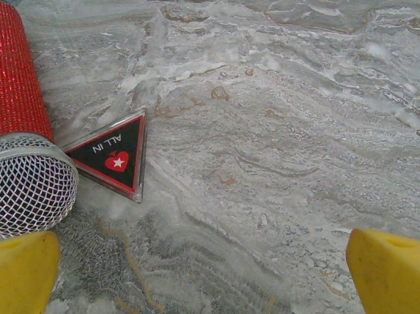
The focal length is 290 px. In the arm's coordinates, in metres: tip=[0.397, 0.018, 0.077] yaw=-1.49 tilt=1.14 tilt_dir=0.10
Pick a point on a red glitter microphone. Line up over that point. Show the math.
Red glitter microphone: at (7, 102)
Going straight down, the gripper lands at: (206, 289)
Offset right in the picture ≈ -0.118 m
Offset up in the picture ≈ 0.094 m
Picture right, in the arm's axes = (cos(yaw), sin(yaw)) = (cos(-1.49), sin(-1.49)) = (0.081, -0.997)
Picture up, in the arm's axes = (-sin(yaw), cos(yaw)) = (0.997, 0.081)
Move = offset right × picture right + offset up × picture up = -0.118 × (0.081, -0.997) + 0.094 × (0.997, 0.081) = (0.084, 0.125) m
Goal = tip + move = (0.397, 0.018) + (0.084, 0.125) = (0.481, 0.143) m
Length of the move = √(0.084² + 0.125²) = 0.151 m
Lined up before moving (within 0.02 m)? 0.151 ≥ 0.02, so no
